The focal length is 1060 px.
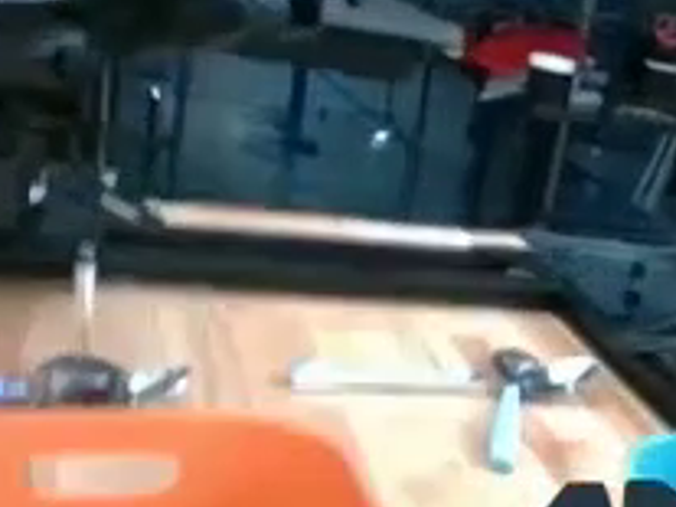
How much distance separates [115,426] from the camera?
33.9 cm

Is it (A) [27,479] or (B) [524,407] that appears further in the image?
(B) [524,407]

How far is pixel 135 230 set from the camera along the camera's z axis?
723 mm

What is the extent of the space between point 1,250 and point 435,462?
0.988ft

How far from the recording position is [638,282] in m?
3.71

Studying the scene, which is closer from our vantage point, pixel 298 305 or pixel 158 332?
pixel 158 332

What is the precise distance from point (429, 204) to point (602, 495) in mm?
3937

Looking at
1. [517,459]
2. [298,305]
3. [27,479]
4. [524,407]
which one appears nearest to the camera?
[27,479]

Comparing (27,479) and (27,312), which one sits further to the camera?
(27,312)

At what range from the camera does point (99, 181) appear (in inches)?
28.41

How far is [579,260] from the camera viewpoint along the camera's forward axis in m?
3.82

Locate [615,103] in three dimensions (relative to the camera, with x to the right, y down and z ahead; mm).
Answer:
(617, -333, 2320)

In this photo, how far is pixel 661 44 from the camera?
2256 millimetres

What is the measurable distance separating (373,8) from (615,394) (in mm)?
648

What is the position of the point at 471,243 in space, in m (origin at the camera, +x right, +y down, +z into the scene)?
(0.106, -0.007, 0.826)

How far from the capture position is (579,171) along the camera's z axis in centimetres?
389.6

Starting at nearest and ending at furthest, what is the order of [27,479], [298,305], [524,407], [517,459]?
[27,479] → [517,459] → [524,407] → [298,305]

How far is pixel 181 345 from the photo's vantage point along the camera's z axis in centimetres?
60.4

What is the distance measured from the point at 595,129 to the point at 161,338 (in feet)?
6.46

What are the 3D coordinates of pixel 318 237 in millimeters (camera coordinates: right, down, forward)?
(-11, -11, 789)

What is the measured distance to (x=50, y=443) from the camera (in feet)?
1.09

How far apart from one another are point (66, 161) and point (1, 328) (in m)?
0.14

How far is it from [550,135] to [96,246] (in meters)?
3.38
